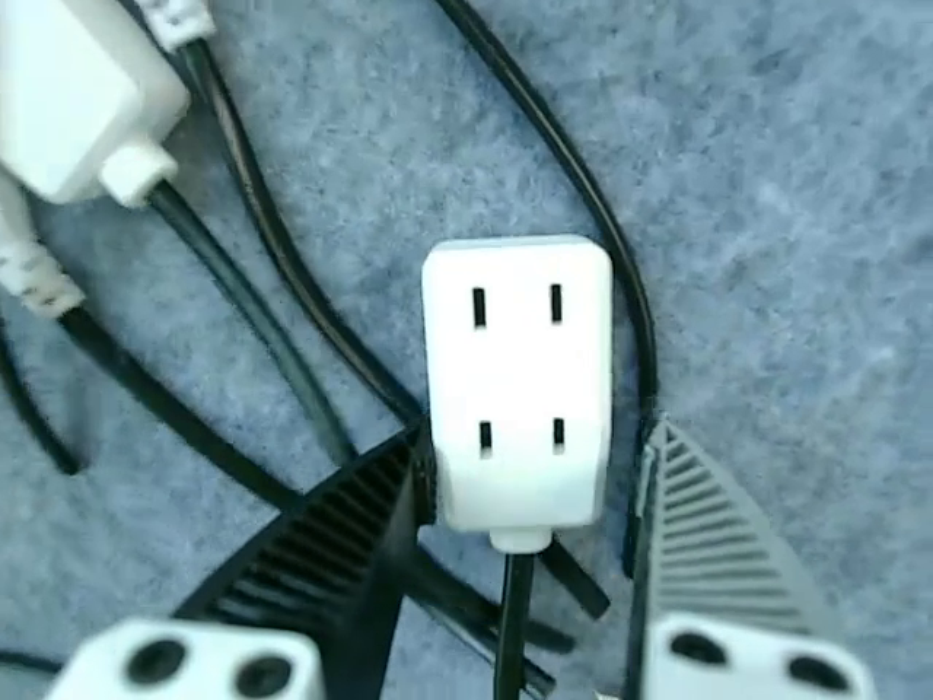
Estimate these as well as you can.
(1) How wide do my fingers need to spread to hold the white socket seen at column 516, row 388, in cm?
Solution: 3.1 cm
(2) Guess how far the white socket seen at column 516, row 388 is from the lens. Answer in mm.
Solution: 110 mm
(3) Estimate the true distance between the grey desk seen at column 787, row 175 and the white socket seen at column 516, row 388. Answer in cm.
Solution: 5.7 cm
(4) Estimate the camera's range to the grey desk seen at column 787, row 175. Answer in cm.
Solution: 10.9 cm
